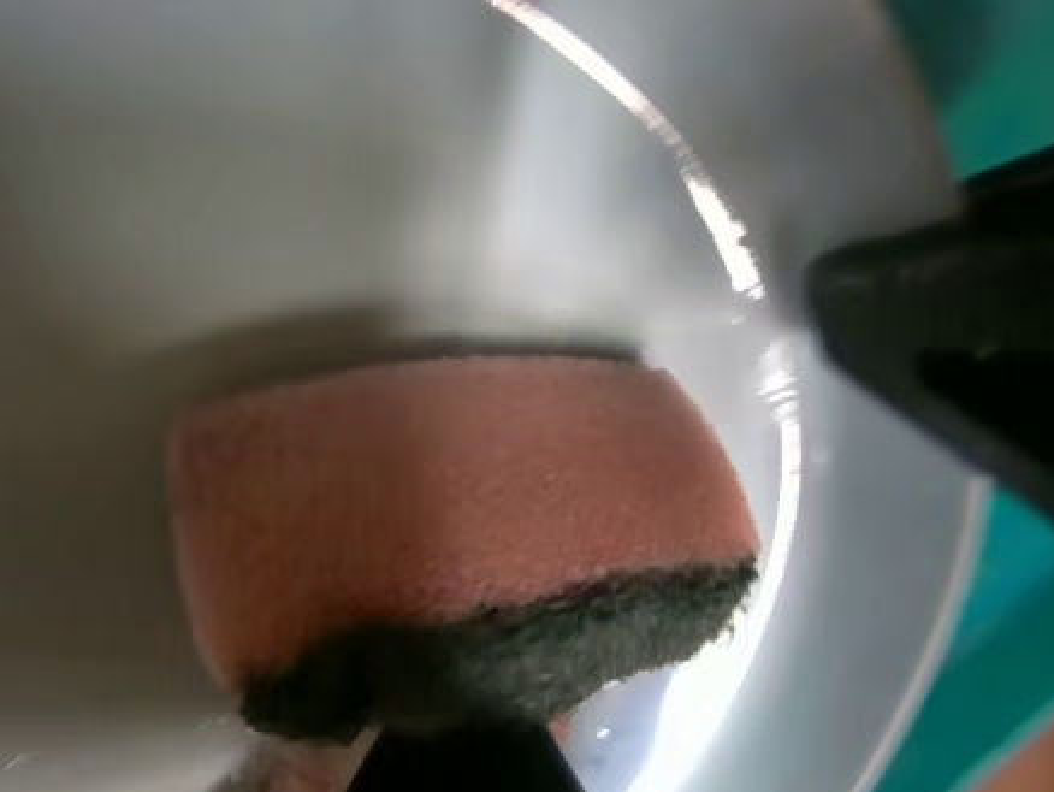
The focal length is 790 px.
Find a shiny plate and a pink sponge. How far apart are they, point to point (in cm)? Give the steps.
Shiny plate: pixel (54, 364), depth ≈ 6.7 cm
Pink sponge: pixel (451, 542), depth ≈ 7.0 cm
Offset across the image ≈ 3.8 cm
Depth offset = 7.0 − 6.7 = 0.3 cm
Straight-line distance = √(offset across the image² + depth offset²) = √(3.8² + 0.3²) = 3.8 cm
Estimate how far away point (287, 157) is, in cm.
6.7
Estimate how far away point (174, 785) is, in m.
0.085
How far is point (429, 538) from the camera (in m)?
0.070
